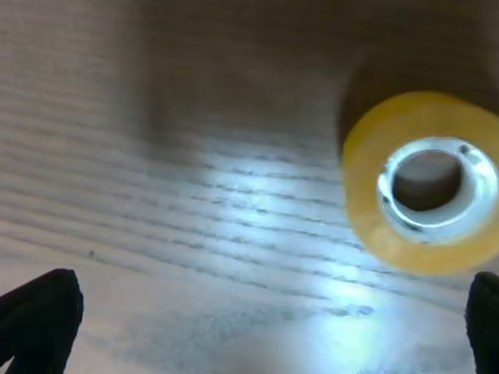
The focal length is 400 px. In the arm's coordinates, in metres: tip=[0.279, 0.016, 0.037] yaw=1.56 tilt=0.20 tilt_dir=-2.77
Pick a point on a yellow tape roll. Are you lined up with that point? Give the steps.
Yellow tape roll: at (421, 120)
Going straight down, the gripper lands at: (275, 209)
Offset right in the picture ≈ 0.042 m
Offset up in the picture ≈ 0.037 m
Picture right, in the arm's axes = (cos(yaw), sin(yaw)) = (cos(1.56), sin(1.56)) = (0.011, 1.000)
Picture up, in the arm's axes = (-sin(yaw), cos(yaw)) = (-1.000, 0.011)
Move = offset right · picture right + offset up · picture up = 0.042 · (0.011, 1.000) + 0.037 · (-1.000, 0.011) = (-0.037, 0.042) m
New position = tip + move = (0.279, 0.016) + (-0.037, 0.042) = (0.242, 0.058) m
Distance to move = √((-0.037)² + 0.042²) = 0.056 m
Lined up (within 0.02 m)? 0.056 ≥ 0.02, so no
